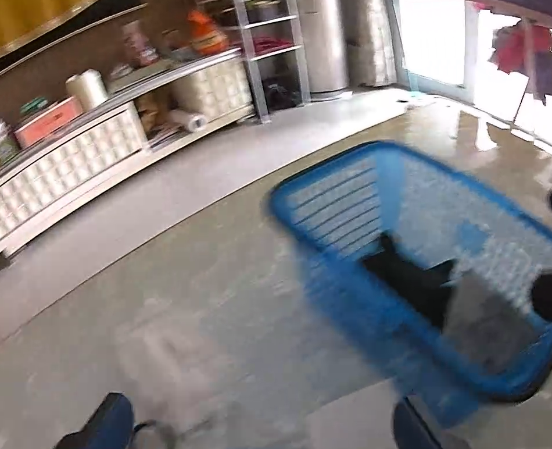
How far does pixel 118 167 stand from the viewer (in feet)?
4.80

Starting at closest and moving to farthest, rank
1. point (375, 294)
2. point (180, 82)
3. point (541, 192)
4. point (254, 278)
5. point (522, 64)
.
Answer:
point (375, 294)
point (254, 278)
point (541, 192)
point (522, 64)
point (180, 82)

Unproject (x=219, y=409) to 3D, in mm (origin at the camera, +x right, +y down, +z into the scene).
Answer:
(-50, 162, 282)

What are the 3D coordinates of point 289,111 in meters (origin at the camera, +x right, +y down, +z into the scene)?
(0.074, -0.618, 1.884)

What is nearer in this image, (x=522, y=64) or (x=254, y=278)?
(x=254, y=278)

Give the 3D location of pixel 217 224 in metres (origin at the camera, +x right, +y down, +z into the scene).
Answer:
(-0.080, 0.000, 0.490)

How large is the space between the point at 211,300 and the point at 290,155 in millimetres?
1194

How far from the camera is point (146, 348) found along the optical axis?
0.35m

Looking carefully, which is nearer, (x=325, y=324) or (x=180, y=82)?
(x=325, y=324)

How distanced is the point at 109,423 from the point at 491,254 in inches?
13.44

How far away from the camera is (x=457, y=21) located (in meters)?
1.56

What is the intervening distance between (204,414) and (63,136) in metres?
1.35

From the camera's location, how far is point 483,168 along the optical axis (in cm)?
51.6

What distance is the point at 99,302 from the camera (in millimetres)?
412

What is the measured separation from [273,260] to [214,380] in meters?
0.16

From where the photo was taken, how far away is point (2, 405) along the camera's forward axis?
0.993ft

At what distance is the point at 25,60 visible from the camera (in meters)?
1.20

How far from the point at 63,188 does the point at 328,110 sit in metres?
1.35

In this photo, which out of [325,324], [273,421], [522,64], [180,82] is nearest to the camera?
[273,421]

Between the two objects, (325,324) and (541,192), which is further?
(541,192)

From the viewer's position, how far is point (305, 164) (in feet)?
1.90

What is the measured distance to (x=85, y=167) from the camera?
4.457 feet

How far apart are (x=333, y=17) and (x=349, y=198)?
177.2cm
